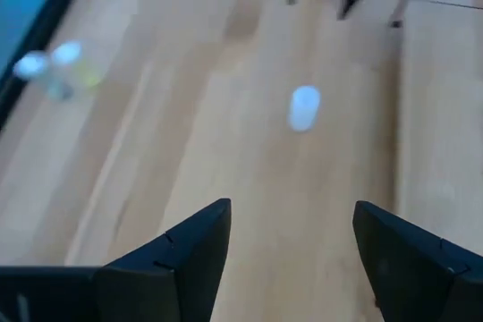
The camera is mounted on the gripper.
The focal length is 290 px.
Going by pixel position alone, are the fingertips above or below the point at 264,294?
Above

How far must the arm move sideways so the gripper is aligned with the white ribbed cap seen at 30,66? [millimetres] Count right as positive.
-286

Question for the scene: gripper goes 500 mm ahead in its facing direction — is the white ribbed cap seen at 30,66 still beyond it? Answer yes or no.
No

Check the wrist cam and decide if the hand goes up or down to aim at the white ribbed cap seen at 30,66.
up

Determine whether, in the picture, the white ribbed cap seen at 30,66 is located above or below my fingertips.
Above

